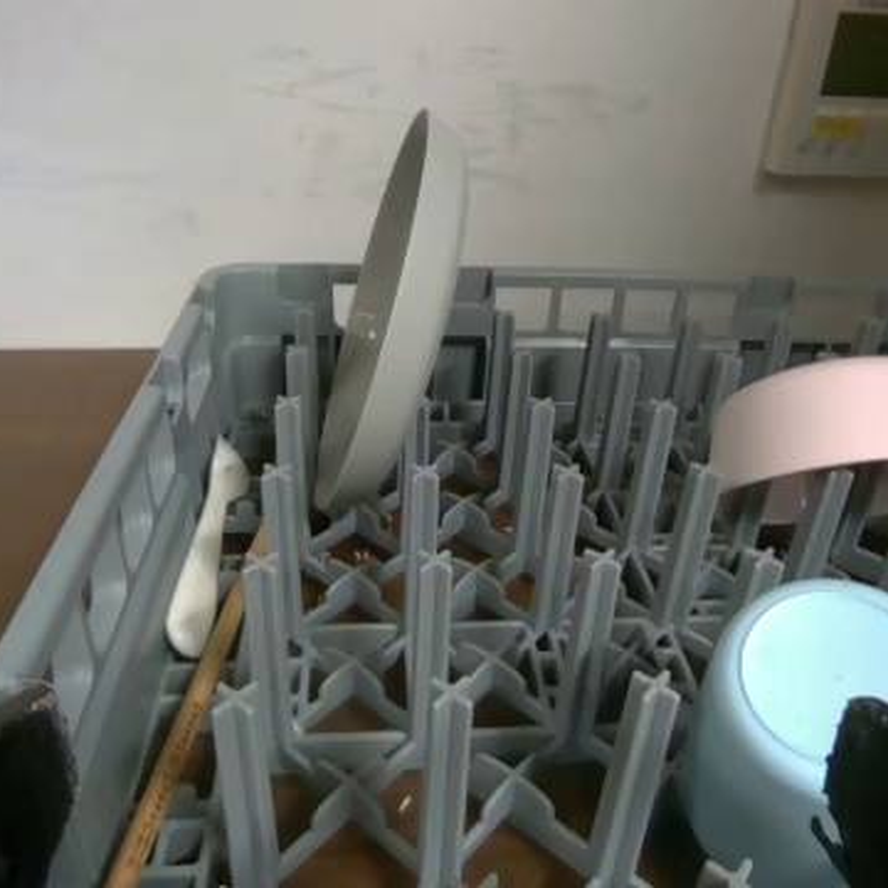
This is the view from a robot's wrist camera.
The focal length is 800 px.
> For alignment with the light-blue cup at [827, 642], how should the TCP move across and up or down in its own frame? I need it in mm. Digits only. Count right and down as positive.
93, 56
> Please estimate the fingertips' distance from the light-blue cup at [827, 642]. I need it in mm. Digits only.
139
